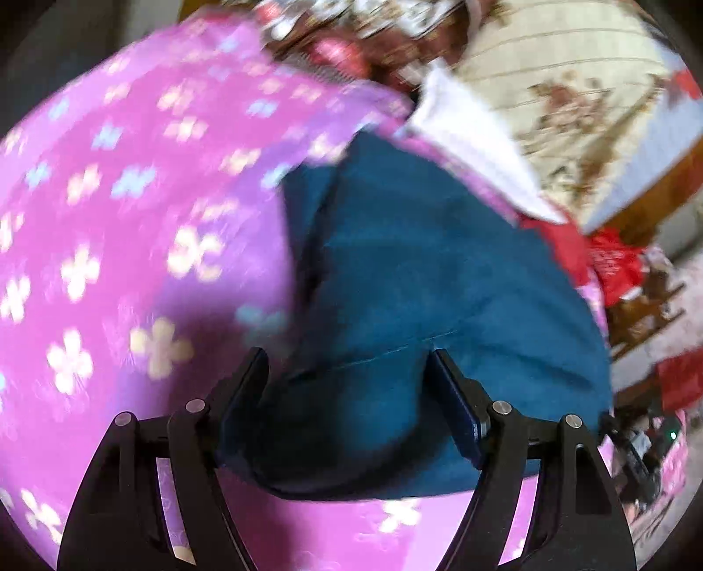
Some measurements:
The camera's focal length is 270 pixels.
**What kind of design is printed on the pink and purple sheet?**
It has a scattered print of small cream and light blue flowers.

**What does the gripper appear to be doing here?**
It seems to be handling or folding a piece of cloth on a bed.

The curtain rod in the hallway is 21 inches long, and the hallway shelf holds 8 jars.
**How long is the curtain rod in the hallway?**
The curtain rod in the hallway is 21 inches long.

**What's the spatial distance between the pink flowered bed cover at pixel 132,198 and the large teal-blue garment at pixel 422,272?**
22.7 centimetres

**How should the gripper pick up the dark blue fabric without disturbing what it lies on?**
Pinch just the dark blue fabric by an edge or fold and lift gently, so the sheet beneath isn't caught.

